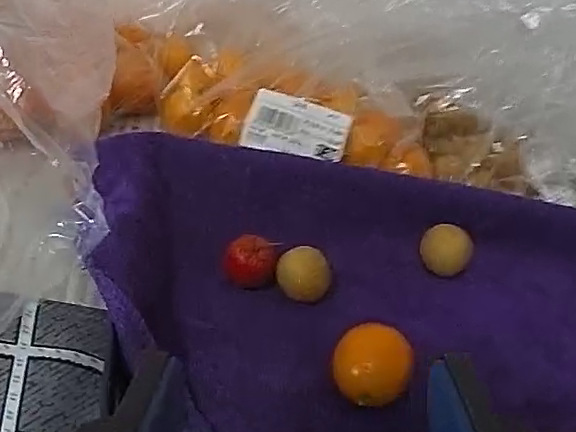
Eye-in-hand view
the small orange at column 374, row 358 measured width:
0.031 m
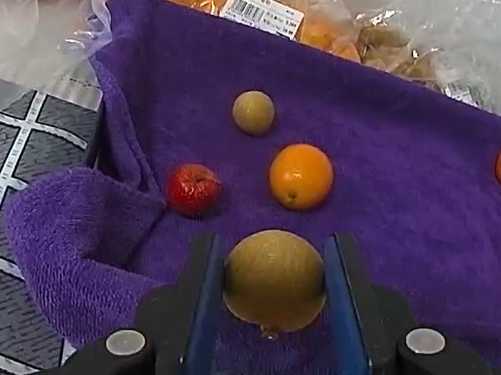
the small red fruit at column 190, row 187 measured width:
0.023 m
